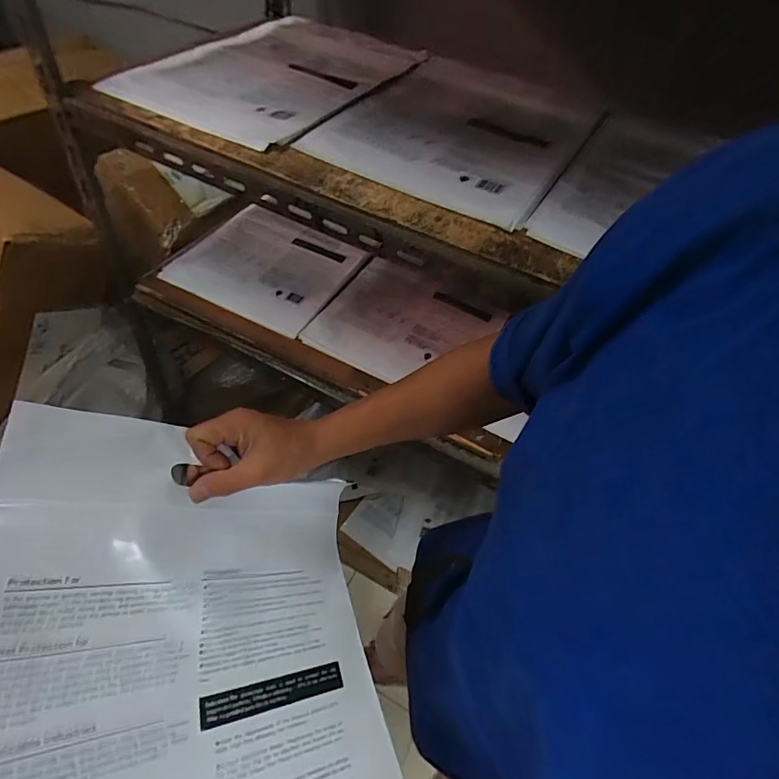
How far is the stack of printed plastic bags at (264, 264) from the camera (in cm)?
90.8
